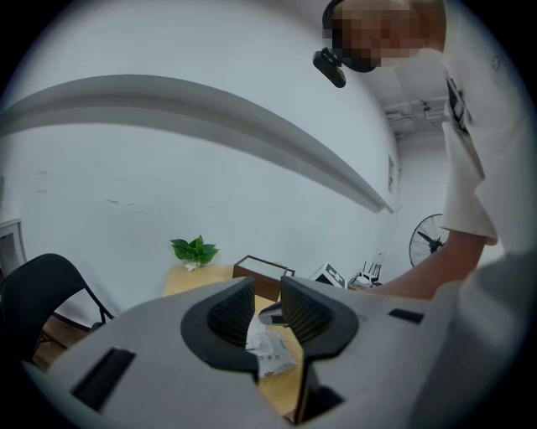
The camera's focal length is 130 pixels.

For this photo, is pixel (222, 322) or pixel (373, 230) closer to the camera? pixel (222, 322)
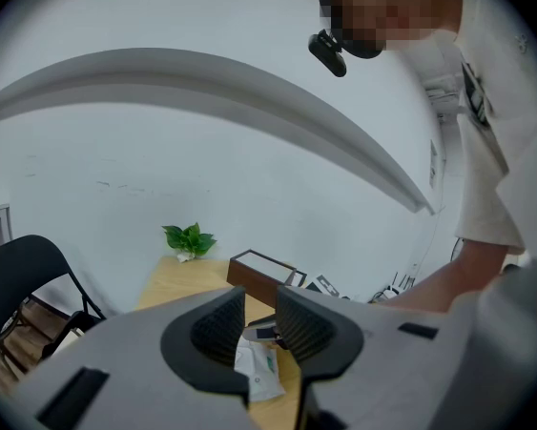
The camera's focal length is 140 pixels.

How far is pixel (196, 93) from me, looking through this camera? 0.447 m
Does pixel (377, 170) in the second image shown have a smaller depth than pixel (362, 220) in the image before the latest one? yes
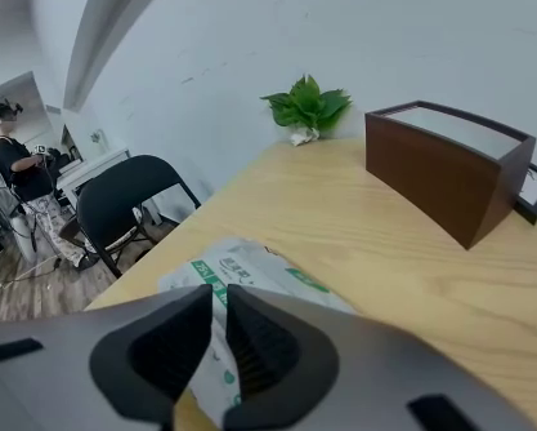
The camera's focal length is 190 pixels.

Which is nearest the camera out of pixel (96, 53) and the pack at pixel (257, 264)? the pack at pixel (257, 264)
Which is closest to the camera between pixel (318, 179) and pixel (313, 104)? pixel (318, 179)
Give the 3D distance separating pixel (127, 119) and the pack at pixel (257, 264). 1.333 m
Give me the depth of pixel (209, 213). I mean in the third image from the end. 0.564 m
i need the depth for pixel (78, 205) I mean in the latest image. 0.493 m
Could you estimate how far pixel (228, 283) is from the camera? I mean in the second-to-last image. 0.471 m
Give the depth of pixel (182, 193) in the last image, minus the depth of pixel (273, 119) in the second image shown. 0.613 m
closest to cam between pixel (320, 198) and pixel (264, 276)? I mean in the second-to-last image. pixel (264, 276)
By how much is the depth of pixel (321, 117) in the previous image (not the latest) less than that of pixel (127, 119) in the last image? 0.347 m
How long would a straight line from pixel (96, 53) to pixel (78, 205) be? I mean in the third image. 1.099 m
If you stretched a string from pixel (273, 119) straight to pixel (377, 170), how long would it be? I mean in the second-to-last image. 0.865 m
